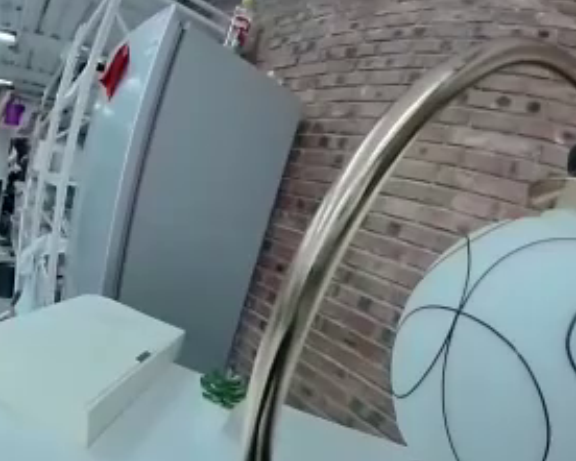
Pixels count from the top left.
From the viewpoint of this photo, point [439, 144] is 89.4 centimeters away.
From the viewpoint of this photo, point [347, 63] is 117.2 centimeters away.
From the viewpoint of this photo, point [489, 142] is 80.5 centimeters away.
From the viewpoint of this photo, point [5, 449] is 20.9 centimeters away.
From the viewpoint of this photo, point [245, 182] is 105.4 centimeters away.
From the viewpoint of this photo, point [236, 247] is 108.8 centimeters away.
